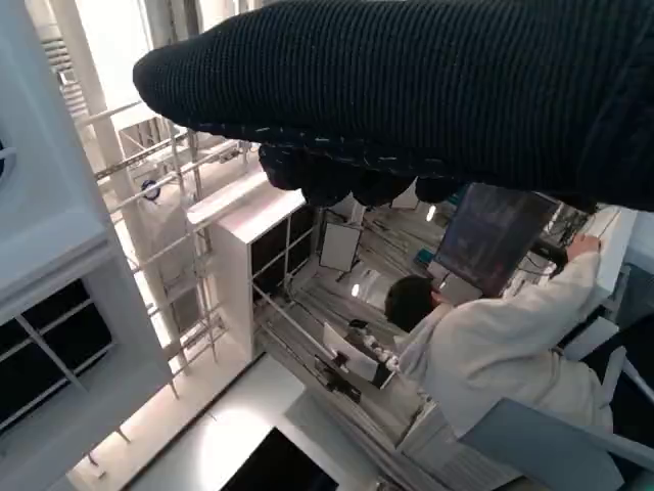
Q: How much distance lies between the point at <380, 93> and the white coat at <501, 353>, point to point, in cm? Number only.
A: 109.9
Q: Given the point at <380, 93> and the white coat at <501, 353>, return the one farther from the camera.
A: white coat at <501, 353>
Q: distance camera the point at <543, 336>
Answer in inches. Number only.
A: 39.5
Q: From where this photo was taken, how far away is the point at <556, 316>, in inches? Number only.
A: 38.7
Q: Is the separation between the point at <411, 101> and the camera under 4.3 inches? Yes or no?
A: yes
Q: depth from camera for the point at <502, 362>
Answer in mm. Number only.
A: 1041
